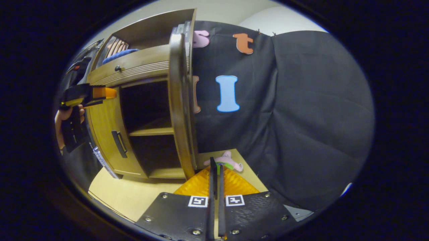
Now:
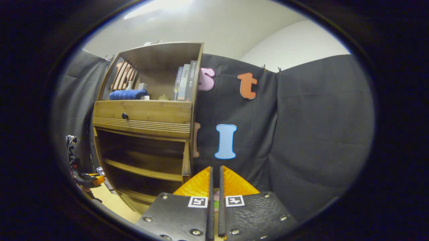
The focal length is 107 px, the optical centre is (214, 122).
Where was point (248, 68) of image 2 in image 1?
[242, 30]
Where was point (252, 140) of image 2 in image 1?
[255, 93]
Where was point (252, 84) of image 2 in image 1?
[248, 42]
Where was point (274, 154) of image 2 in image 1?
[279, 109]
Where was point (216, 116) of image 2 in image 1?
[215, 69]
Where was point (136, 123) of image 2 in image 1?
[130, 71]
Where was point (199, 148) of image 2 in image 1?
[200, 102]
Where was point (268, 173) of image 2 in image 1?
[274, 131]
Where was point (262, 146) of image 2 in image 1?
[265, 101]
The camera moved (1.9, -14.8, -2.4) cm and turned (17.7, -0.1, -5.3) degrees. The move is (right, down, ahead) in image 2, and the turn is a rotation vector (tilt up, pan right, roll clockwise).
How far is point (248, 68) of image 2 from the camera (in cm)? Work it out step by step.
Match in image 1: (242, 30)
Lens distortion: too large to triangulate
Estimated depth ≈ 86.8 cm
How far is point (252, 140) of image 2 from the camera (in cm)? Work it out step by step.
Match in image 1: (255, 93)
Lens distortion: too large to triangulate
Estimated depth ≈ 85.4 cm
